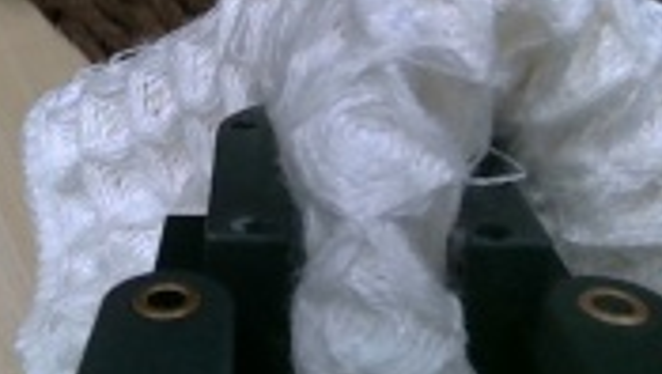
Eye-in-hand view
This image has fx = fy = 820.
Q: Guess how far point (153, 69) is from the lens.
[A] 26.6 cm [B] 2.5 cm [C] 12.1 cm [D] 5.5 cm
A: [C] 12.1 cm
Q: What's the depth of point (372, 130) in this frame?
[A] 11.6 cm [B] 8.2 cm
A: [B] 8.2 cm
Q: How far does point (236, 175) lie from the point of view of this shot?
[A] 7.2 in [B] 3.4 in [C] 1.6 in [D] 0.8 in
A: [B] 3.4 in
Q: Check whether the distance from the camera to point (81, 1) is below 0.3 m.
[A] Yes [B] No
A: [A] Yes
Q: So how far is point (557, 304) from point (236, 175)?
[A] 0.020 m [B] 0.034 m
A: [B] 0.034 m
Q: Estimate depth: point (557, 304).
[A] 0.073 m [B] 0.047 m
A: [A] 0.073 m
